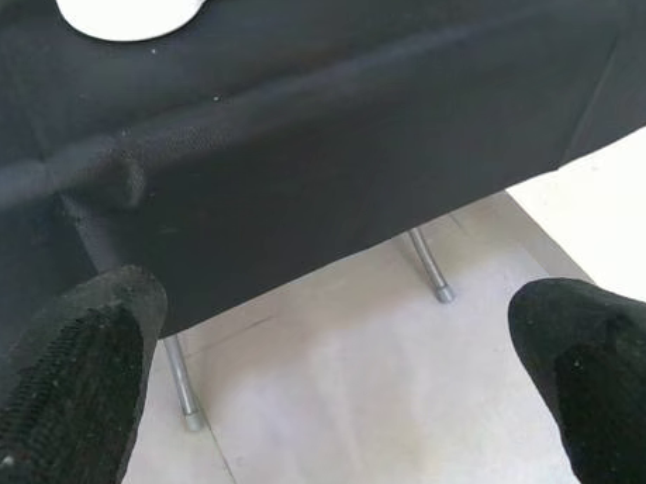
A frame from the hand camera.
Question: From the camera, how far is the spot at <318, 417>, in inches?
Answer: ~33.4 in.

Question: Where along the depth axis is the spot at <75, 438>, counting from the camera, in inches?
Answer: ~2.6 in.

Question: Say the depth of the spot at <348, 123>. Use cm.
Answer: ~23.4 cm.

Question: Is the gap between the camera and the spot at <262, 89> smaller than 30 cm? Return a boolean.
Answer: True

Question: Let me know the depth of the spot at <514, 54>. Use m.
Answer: ~0.258 m.

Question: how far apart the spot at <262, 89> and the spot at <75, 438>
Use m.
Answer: ~0.169 m.

